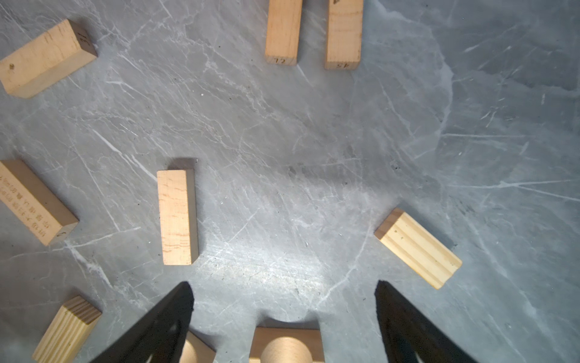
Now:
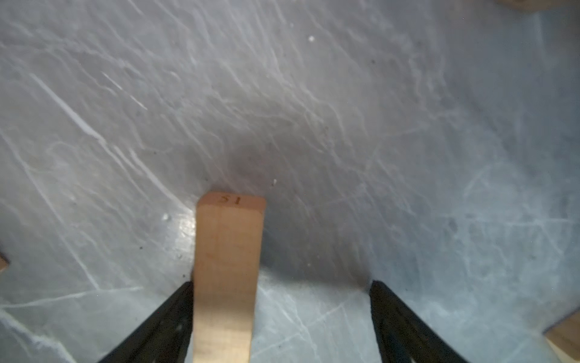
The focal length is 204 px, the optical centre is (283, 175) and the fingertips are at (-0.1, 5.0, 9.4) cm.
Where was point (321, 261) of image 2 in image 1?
[227, 200]
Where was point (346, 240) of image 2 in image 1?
[238, 186]
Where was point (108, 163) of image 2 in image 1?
[123, 163]
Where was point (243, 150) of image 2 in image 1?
[180, 147]
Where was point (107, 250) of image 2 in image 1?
[123, 207]
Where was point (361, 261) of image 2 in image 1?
[249, 197]
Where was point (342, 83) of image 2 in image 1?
[218, 110]
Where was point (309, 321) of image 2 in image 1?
[229, 238]
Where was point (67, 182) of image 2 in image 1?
[105, 175]
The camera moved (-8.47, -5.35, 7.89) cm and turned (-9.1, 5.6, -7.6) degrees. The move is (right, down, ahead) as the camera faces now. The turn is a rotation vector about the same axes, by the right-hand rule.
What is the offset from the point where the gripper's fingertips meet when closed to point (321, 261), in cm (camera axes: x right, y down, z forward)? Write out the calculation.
In image 1: (227, 200)
Lens distortion: small
Corrected for the turn = (227, 200) rotated by (9.1, -5.6, 7.6) degrees = (204, 159)
Shift in x = 204 − 321 = -117 px
Pixels from centre = 204 − 283 = -79 px
Depth = (focal length × move right − pixels from centre × move ahead) / shift = (204 × (-8.47) − (-79) × 7.89) / (-117) = (-1727.88 − (-623.31)) / (-117) = -1104.57 / (-117) = 9.4 cm
Right of the camera ≈ 1.8 cm
Down from the camera ≈ 3.7 cm
Offset = (right, down, depth) − fingertips = (1.8, 3.7, 9.4) − (-0.1, 5.0, 9.4) = (1.9, -1.3, 0.0) cm
If I closed now, would that point be between the fingertips? maybe
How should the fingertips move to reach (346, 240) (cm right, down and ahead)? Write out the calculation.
In image 1: (238, 186)
Lens distortion: small
Corrected for the turn = (238, 186) rotated by (9.1, -5.6, 7.6) degrees = (217, 146)
Shift in x = 217 − 346 = -129 px
Pixels from centre = 217 − 283 = -66 px
Depth = (focal length × move right − pixels from centre × move ahead) / shift = (204 × (-8.47) − (-66) × 7.89) / (-129) = (-1727.88 − (-520.74)) / (-129) = -1207.14 / (-129) = 9.4 cm
Right of the camera ≈ 2.9 cm
Down from the camera ≈ 2.8 cm
Offset = (right, down, depth) − fingertips = (2.9, 2.8, 9.4) − (-0.1, 5.0, 9.4) = (3.0, -2.2, 0.0) cm
If I closed now, would that point be between the fingertips? no
